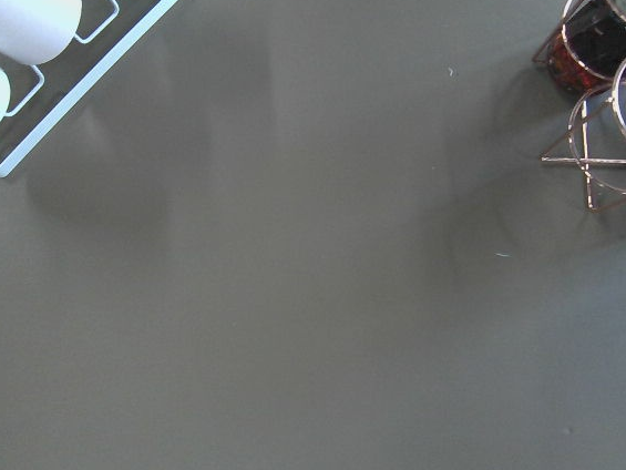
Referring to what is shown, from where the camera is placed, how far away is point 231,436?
1.257 ft

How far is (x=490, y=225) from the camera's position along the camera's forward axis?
413 millimetres

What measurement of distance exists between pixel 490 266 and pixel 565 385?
0.105 meters

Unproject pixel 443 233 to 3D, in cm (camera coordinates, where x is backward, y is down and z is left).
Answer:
(-41.2, -0.1, -10.5)

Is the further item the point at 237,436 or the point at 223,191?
the point at 223,191

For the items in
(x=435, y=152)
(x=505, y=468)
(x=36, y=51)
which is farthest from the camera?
(x=435, y=152)

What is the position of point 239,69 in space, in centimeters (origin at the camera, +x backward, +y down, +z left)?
(-44.1, -14.1, 6.2)

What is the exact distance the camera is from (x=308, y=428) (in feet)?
1.259

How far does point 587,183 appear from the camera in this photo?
41.9 centimetres

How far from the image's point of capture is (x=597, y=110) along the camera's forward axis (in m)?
0.431

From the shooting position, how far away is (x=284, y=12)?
451 mm

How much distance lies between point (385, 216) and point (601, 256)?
6.94 inches

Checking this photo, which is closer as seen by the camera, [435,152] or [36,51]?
[36,51]

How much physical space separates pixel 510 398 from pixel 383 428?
0.099 meters

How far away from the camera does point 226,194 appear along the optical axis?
1.376 feet

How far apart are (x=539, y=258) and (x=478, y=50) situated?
18.6cm

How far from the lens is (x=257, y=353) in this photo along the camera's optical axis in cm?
39.5

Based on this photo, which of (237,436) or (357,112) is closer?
(237,436)

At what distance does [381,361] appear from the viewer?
1.288ft

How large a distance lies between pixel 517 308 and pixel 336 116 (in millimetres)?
213

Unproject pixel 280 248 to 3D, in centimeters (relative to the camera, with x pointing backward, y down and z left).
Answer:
(-41.0, 1.1, 2.5)

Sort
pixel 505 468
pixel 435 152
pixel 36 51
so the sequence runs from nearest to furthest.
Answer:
pixel 36 51 < pixel 505 468 < pixel 435 152

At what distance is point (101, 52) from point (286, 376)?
31.2 cm
